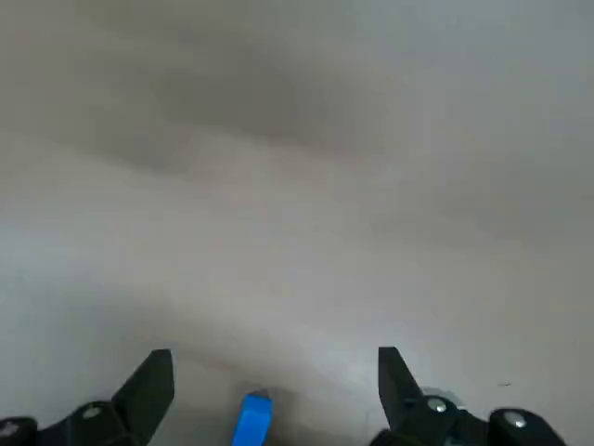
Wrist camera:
Prompt: Please tell me the depth of the blue cube at pixel (252, 418) as seen from the camera. (Unit: centimetres) A rough figure will do.
Response: Somewhere near 24 centimetres.

Prompt: 10 centimetres — is the point at (364, 179) closer than that to the camera? Yes or no?
Response: no

Prompt: Measure the point at (364, 179) to the blue cube at pixel (252, 418), straight line. (Unit: centimetres) A rough figure will do.
Response: Estimated: 18 centimetres.

Prompt: dist the point at (282, 348) to the point at (470, 59) (centimetres)? A rough figure will do.
Response: Around 23 centimetres.

Prompt: How far does the point at (470, 59) lie from the point of view of this shot (centimetres)? A rough figure will do.
Response: That's 23 centimetres.

Prompt: Give me the depth of the point at (75, 303). (Unit: centimetres) A rough figure will do.
Response: It's about 25 centimetres away.

Prompt: In this picture, how far from the camera is the point at (139, 22) (centimetres)? A rough figure will do.
Response: 22 centimetres from the camera.

